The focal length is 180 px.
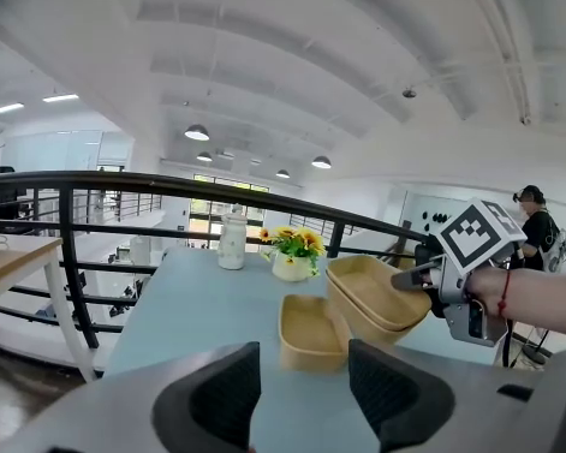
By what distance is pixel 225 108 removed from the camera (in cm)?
427.1

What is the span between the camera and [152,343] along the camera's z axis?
206mm

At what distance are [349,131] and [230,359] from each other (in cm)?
553.9

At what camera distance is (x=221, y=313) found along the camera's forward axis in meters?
0.321

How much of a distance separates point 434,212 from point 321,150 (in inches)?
156.00

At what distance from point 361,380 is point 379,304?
235 millimetres

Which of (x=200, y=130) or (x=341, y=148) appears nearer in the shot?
(x=200, y=130)

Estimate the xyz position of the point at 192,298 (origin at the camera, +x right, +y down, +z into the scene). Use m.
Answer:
(-0.193, 0.146, 0.350)

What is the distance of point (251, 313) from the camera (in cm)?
33.9

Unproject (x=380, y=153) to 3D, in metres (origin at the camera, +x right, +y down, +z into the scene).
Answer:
(2.473, -1.999, 4.316)

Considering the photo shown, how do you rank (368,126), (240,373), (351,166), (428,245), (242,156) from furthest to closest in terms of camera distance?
(242,156)
(351,166)
(368,126)
(428,245)
(240,373)

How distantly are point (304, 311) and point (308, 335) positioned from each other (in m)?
0.075

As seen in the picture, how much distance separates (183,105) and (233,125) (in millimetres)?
1419

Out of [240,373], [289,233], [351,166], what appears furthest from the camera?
[351,166]

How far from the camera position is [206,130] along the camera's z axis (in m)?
3.541

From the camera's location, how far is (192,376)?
49 millimetres

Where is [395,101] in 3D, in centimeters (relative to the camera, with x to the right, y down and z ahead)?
(227.2, -276.1, 315.6)

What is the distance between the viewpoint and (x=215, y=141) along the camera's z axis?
5483 millimetres

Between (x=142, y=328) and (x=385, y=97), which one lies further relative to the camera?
(x=385, y=97)

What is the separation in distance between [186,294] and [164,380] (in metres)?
0.368

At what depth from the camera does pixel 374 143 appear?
14.482 feet

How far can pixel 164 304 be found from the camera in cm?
30.6

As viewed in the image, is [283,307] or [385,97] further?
[385,97]
